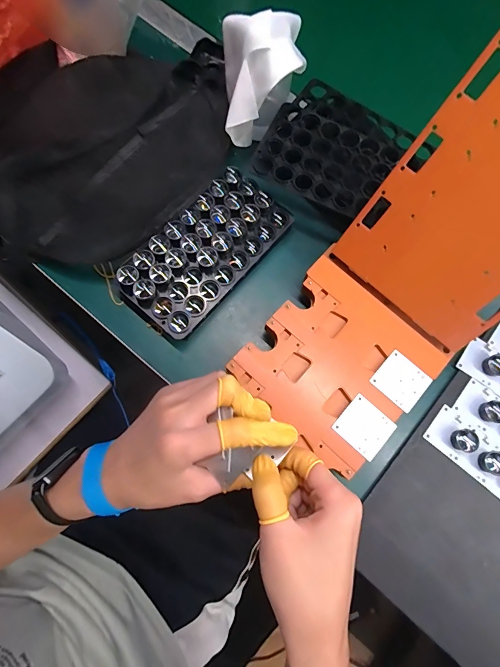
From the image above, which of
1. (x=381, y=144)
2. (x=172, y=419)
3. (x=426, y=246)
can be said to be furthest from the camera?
(x=381, y=144)

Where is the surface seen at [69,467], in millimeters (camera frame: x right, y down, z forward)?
(-154, 114, 300)

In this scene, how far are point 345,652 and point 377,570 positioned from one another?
0.456ft

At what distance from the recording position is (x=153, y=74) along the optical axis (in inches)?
16.56

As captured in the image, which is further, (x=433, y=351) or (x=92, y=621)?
(x=92, y=621)

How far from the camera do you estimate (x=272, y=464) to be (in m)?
0.252

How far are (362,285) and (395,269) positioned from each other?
39mm

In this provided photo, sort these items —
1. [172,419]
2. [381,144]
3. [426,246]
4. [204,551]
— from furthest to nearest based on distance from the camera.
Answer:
[204,551] > [381,144] > [426,246] > [172,419]

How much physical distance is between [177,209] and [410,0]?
0.707 meters

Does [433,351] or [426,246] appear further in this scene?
[433,351]

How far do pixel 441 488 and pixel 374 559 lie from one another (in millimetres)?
100

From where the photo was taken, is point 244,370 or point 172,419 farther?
point 244,370

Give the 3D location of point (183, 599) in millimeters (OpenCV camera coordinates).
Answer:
(-88, 350, 464)

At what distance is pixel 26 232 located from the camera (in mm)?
394

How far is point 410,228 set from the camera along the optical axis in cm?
32.6

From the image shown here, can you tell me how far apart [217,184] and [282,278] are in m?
0.129

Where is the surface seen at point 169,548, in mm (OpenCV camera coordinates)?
(-108, 291, 477)

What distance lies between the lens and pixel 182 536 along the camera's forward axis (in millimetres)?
487

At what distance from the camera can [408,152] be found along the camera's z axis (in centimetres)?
30.3

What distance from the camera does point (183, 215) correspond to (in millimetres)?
387

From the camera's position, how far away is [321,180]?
38.2 centimetres

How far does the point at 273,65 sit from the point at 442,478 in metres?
0.454

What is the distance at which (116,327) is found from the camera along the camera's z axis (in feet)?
1.308
